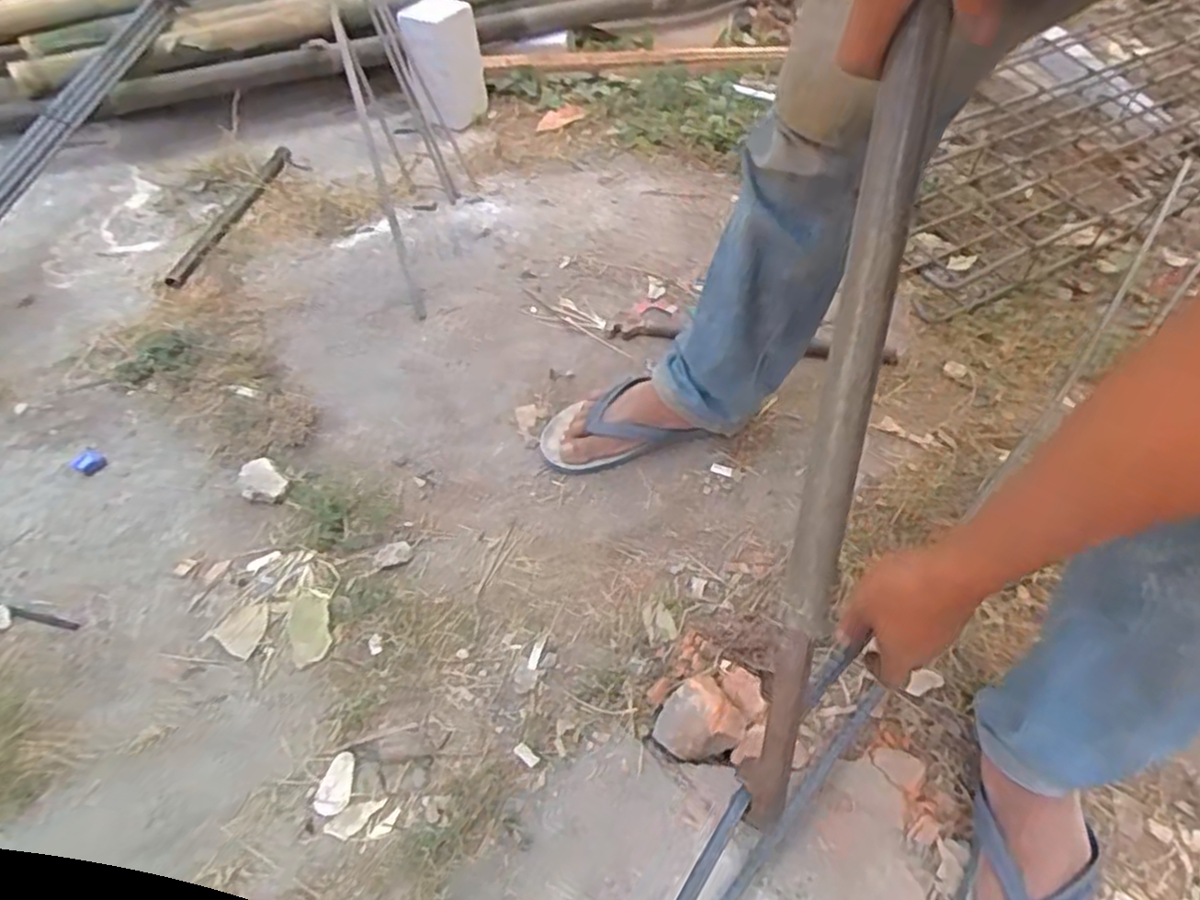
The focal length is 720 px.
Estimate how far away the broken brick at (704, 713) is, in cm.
66.4
